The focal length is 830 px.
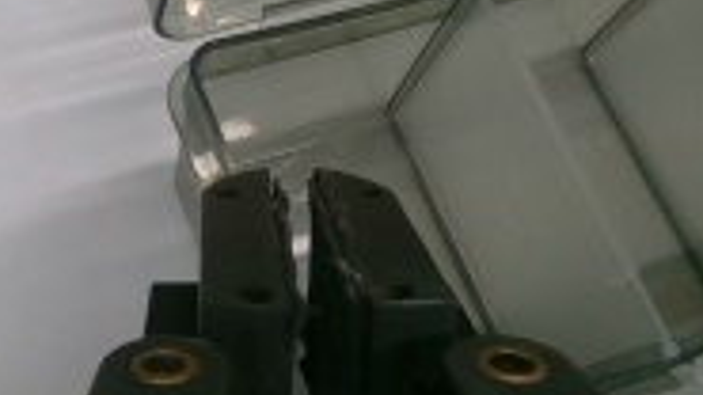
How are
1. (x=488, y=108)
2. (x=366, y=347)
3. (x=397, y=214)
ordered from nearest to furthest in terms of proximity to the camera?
(x=366, y=347), (x=397, y=214), (x=488, y=108)

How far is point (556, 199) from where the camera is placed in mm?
133

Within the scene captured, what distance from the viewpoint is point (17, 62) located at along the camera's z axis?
0.15 meters

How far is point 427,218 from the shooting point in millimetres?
162

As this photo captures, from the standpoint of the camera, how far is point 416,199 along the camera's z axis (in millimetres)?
164

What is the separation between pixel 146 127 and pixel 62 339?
4.5 centimetres

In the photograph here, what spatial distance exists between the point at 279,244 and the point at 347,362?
0.059 ft

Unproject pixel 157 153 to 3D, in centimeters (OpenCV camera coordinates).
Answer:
(-3.7, -0.8, 15.5)

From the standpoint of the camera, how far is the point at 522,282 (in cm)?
14.5

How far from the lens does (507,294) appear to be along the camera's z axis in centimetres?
14.9

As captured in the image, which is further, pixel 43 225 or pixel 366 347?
pixel 43 225

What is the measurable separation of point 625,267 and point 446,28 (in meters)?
0.05

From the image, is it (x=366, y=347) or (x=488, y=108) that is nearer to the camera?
(x=366, y=347)

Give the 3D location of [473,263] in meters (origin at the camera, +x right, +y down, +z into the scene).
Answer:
(0.022, 0.012, 0.156)

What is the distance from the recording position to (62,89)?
155 millimetres

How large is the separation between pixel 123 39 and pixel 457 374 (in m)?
0.12

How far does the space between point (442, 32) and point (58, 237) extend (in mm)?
77

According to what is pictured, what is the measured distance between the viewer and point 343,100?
16.2 cm

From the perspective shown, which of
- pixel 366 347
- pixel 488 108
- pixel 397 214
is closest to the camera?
pixel 366 347

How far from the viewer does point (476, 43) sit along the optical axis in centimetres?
14.2

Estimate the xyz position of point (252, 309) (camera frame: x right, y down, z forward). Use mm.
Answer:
(-10, 11, 80)

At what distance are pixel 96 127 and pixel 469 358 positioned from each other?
0.337 ft
